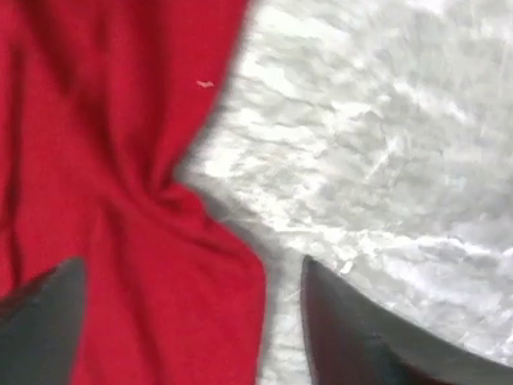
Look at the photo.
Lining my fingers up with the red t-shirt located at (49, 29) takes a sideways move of 8.5cm to the left.
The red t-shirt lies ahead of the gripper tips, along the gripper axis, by 17.7cm.
